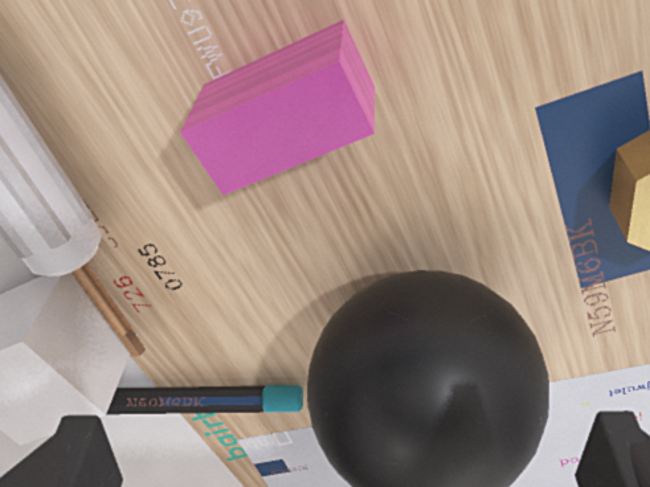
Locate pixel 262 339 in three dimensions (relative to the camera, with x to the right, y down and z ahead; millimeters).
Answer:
(-21, 32, 221)

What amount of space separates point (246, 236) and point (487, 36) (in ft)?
0.285

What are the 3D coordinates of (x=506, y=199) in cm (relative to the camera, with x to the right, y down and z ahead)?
(5.1, -1.2, 18.3)

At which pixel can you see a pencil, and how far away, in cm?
(185, 400), 23.0 cm

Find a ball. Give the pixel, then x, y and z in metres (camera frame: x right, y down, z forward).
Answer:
[428, 393], at (0.024, 0.035, 0.149)

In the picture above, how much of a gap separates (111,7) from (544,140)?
0.112 m

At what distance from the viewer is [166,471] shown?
0.891ft

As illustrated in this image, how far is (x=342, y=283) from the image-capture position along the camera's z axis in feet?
0.671

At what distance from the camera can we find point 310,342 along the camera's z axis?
22.0 centimetres

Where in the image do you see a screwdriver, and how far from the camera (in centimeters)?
(15, 172), 16.3 centimeters

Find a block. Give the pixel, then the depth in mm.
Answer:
(282, 110), 143 mm

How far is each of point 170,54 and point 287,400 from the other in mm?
120

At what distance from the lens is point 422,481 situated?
153 mm

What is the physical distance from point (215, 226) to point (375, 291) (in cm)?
5.3

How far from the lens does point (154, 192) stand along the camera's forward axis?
0.188m

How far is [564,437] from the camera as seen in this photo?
243 mm

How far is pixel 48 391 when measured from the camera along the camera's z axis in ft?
0.624

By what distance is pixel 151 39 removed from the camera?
0.162 m
